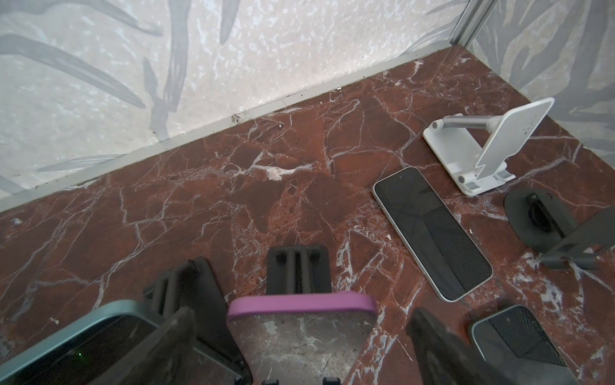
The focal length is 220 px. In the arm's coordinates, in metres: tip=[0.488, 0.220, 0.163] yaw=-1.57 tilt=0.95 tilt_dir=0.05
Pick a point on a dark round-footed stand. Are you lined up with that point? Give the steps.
Dark round-footed stand: at (539, 223)
Going straight down, the gripper lands at: (297, 318)
Error right in the picture ≈ 0.288 m
Error up in the picture ≈ 0.093 m
Picture right, in the arm's axes = (cos(yaw), sin(yaw)) = (cos(-1.57), sin(-1.57)) = (0.001, -1.000)
Picture up, in the arm's axes = (-sin(yaw), cos(yaw)) = (1.000, 0.001)
Move = error right × picture right + error up × picture up = 0.288 × (0.001, -1.000) + 0.093 × (1.000, 0.001) = (0.093, -0.288) m
New position = tip + move = (0.488, 0.220) + (0.093, -0.288) = (0.581, -0.068) m
Distance to move = √(0.093² + (-0.288)²) = 0.303 m
Lined up (within 0.02 m)? 0.303 ≥ 0.02, so no
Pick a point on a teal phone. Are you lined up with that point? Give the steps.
Teal phone: at (76, 346)
Going straight down, the gripper lands at: (297, 318)
Error right in the picture ≈ -0.098 m
Error up in the picture ≈ -0.010 m
Picture right, in the arm's axes = (cos(yaw), sin(yaw)) = (cos(-1.57), sin(-1.57)) = (0.001, -1.000)
Picture up, in the arm's axes = (-sin(yaw), cos(yaw)) = (1.000, 0.001)
Move = error right × picture right + error up × picture up = -0.098 × (0.001, -1.000) + (-0.010) × (1.000, 0.001) = (-0.010, 0.098) m
New position = tip + move = (0.488, 0.220) + (-0.010, 0.098) = (0.478, 0.318) m
Distance to move = √((-0.010)² + 0.098²) = 0.099 m
Lined up (within 0.02 m)? 0.099 ≥ 0.02, so no
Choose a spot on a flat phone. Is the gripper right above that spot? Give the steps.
Flat phone: at (432, 233)
Going straight down, the gripper lands at: (297, 318)
Error right in the picture ≈ 0.153 m
Error up in the picture ≈ 0.081 m
Picture right, in the arm's axes = (cos(yaw), sin(yaw)) = (cos(-1.57), sin(-1.57)) = (0.001, -1.000)
Picture up, in the arm's axes = (-sin(yaw), cos(yaw)) = (1.000, 0.001)
Move = error right × picture right + error up × picture up = 0.153 × (0.001, -1.000) + 0.081 × (1.000, 0.001) = (0.081, -0.153) m
New position = tip + move = (0.488, 0.220) + (0.081, -0.153) = (0.569, 0.067) m
Distance to move = √(0.081² + (-0.153)²) = 0.173 m
Lined up (within 0.02 m)? 0.173 ≥ 0.02, so no
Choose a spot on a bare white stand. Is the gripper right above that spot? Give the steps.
Bare white stand: at (508, 141)
Going straight down, the gripper lands at: (297, 318)
Error right in the picture ≈ 0.234 m
Error up in the picture ≈ 0.163 m
Picture right, in the arm's axes = (cos(yaw), sin(yaw)) = (cos(-1.57), sin(-1.57)) = (0.001, -1.000)
Picture up, in the arm's axes = (-sin(yaw), cos(yaw)) = (1.000, 0.001)
Move = error right × picture right + error up × picture up = 0.234 × (0.001, -1.000) + 0.163 × (1.000, 0.001) = (0.163, -0.234) m
New position = tip + move = (0.488, 0.220) + (0.163, -0.234) = (0.651, -0.014) m
Distance to move = √(0.163² + (-0.234)²) = 0.285 m
Lined up (within 0.02 m)? 0.285 ≥ 0.02, so no
